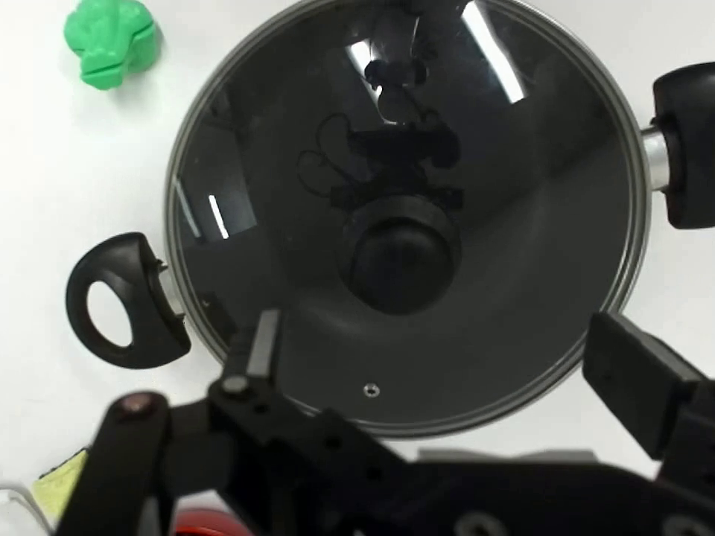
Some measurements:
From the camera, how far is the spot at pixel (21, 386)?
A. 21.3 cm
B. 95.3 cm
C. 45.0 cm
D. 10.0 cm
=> C
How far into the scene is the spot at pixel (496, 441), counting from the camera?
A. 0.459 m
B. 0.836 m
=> A
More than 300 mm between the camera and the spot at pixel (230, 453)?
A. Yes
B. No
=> B
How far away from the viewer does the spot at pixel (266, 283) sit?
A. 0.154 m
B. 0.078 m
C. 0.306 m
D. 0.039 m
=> C
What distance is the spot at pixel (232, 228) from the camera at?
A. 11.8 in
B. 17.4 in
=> A
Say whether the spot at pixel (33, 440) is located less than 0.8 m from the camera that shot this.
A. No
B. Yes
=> B
